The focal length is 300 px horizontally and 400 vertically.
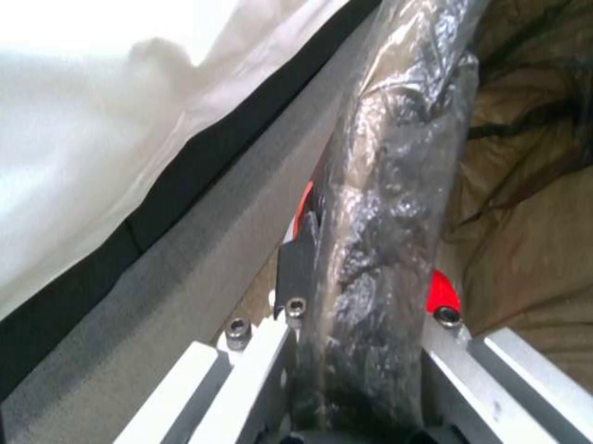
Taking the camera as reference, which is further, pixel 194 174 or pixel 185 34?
pixel 194 174

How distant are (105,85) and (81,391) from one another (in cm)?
22.2

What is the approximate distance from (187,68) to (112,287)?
0.19 metres

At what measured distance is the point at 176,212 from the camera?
1.071 ft

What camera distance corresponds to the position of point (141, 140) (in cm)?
17.2

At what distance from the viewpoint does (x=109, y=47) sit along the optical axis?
138 millimetres

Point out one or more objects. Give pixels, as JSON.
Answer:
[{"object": "wrinkled liner", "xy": [377, 246]}]

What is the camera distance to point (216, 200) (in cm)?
36.1

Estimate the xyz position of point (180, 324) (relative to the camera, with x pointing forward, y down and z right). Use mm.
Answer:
(353, 88, -137)

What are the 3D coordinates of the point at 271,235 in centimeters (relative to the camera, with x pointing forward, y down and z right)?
(50.2, 1.3, -4.0)

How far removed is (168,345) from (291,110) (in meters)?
0.29

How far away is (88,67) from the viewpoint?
0.13 meters

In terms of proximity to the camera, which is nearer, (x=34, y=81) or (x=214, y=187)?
(x=34, y=81)

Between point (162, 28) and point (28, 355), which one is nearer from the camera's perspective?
point (162, 28)

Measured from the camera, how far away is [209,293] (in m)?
0.38

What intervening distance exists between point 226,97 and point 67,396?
9.22 inches

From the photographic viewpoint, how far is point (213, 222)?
351 millimetres

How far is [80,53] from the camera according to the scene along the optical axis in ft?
0.42
